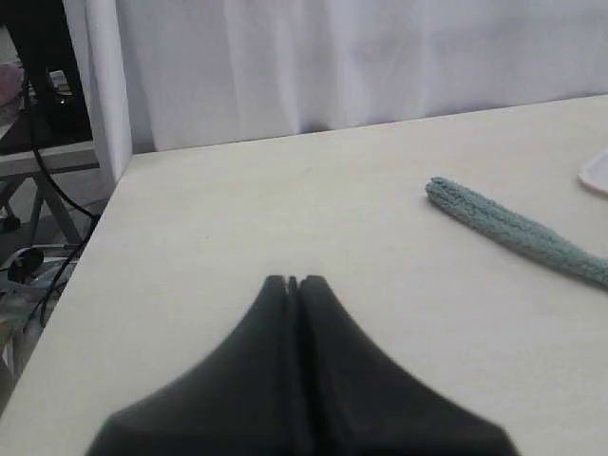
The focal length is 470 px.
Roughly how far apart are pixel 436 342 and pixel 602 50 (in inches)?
19.78

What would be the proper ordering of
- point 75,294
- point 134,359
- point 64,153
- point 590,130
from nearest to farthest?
point 134,359, point 75,294, point 590,130, point 64,153

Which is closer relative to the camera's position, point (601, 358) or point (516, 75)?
point (601, 358)

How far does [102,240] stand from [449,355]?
1.157ft

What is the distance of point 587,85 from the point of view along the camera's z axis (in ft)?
2.081

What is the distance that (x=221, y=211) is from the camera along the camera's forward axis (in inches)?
19.78

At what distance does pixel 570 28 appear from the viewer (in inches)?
23.19

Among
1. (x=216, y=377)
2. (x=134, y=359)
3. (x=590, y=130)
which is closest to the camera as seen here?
(x=216, y=377)

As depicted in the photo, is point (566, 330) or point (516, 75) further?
point (516, 75)

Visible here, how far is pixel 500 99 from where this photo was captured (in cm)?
63.5

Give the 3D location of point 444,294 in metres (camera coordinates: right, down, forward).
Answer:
(0.110, 0.068, 0.364)

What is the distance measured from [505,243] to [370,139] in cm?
25.2

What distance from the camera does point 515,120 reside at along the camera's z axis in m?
0.599

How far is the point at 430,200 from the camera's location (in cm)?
47.1

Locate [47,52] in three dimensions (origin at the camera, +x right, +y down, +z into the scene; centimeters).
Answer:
(-34.8, -21.0, 64.5)

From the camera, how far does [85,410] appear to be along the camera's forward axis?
316 millimetres

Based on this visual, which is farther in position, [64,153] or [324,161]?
[64,153]

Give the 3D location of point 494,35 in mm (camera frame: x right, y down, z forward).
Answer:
(238, -212, 585)

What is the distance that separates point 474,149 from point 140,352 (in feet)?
1.366

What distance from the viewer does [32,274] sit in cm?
78.5

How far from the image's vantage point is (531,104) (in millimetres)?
631

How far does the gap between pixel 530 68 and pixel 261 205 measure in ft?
1.313

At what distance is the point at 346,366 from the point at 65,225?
883 millimetres
